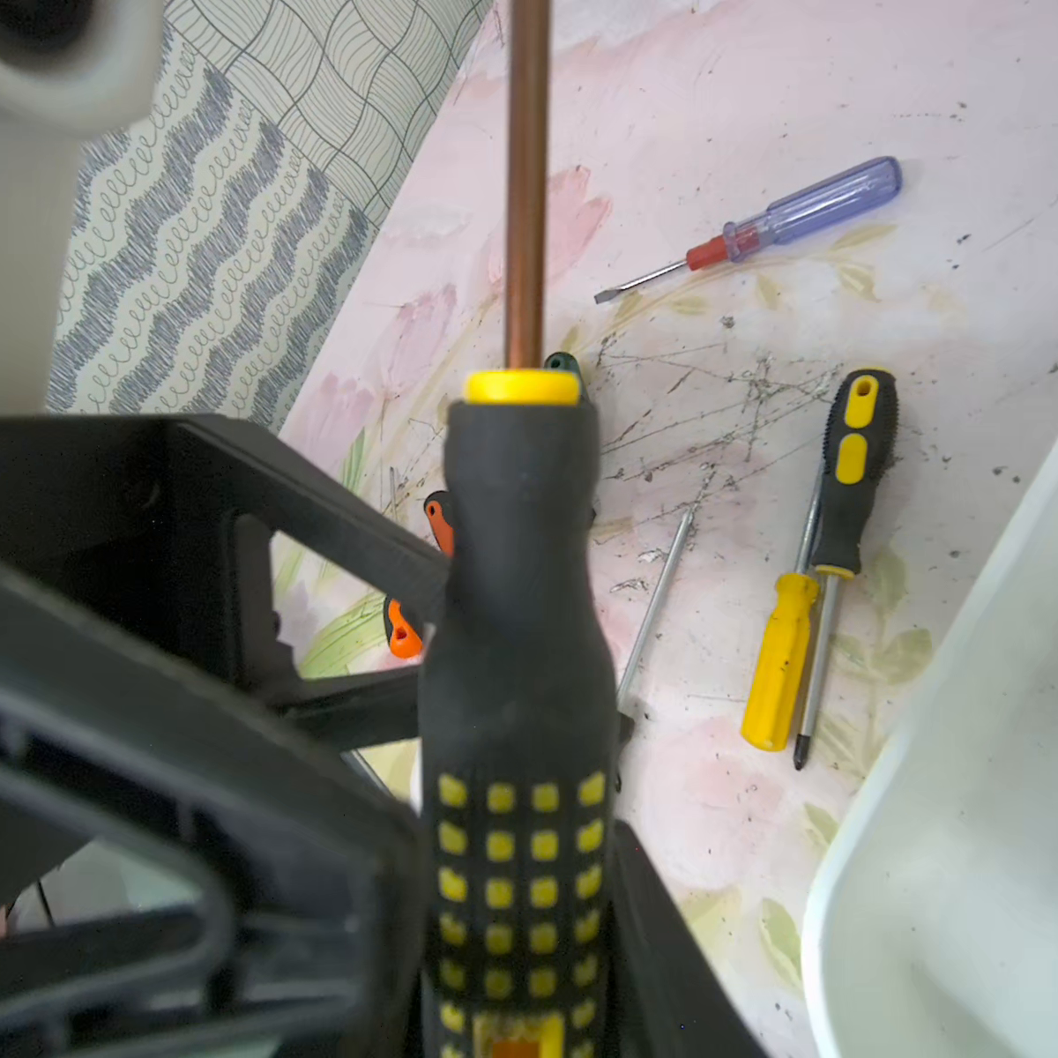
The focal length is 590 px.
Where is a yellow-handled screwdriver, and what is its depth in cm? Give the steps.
Pixel: (783, 659)
Edge pixels: (761, 748), (818, 513)
Size in pixels = sqrt((818 - 761)^2 + (748 - 513)^2) = 242 px
True size: about 9.8 cm
Distance = focal length * true size / size in pixels = 590 * 9.8 / 242 = 23.9 cm
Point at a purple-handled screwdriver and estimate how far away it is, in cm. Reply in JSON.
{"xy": [814, 197], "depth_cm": 30.4}
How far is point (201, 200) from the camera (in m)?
0.558
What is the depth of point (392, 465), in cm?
47.9
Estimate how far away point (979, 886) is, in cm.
19.5
